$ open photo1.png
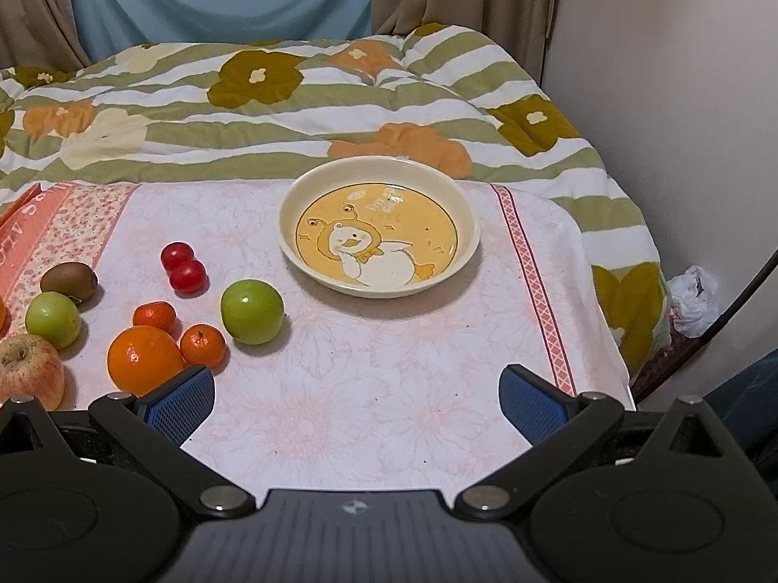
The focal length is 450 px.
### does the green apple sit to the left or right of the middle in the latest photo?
Left.

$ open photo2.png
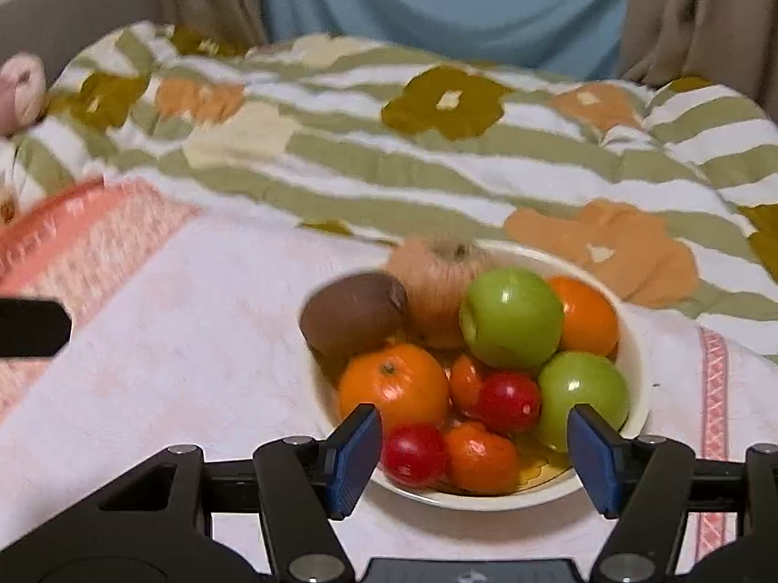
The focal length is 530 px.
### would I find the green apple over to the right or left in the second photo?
Right.

